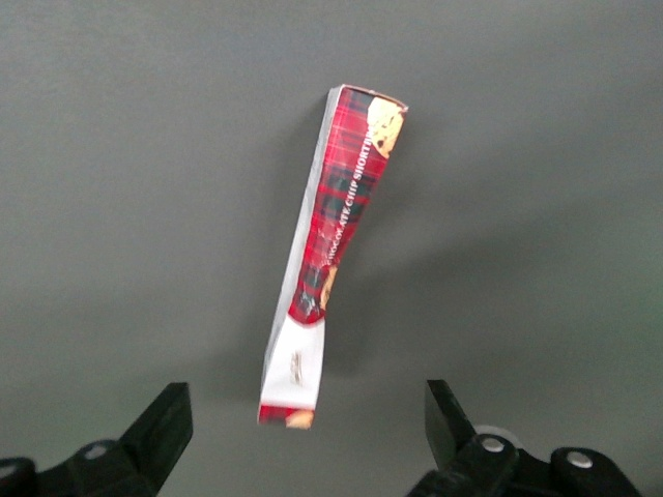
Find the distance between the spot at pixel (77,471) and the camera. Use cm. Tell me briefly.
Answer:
The z-distance from the camera to the spot at pixel (77,471) is 9.2 centimeters.
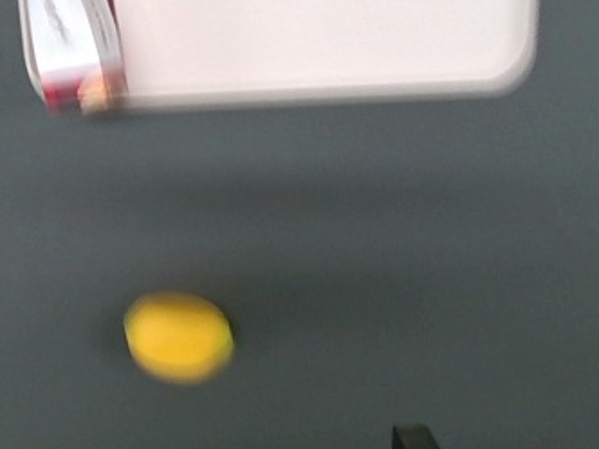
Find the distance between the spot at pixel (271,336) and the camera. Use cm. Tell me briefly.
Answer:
The z-distance from the camera to the spot at pixel (271,336) is 57.6 centimeters.
